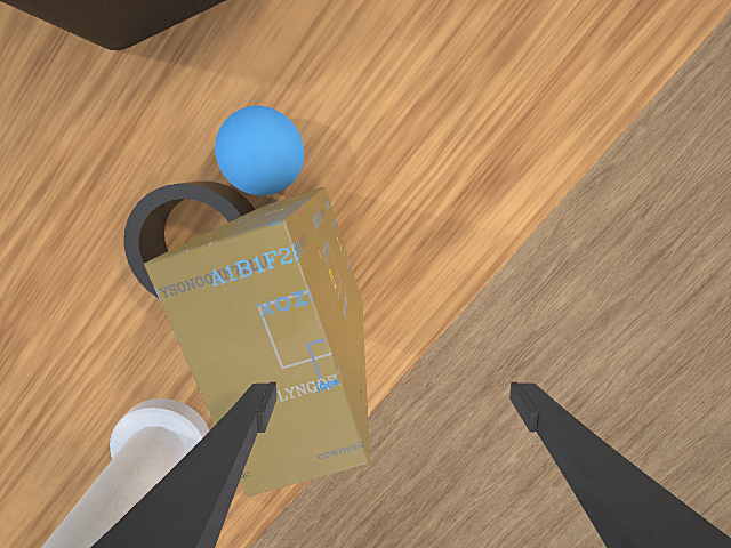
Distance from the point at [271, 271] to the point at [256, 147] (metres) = 0.173
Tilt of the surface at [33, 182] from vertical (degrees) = 90
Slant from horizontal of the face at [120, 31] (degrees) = 90
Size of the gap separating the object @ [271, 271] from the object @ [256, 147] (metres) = 0.007
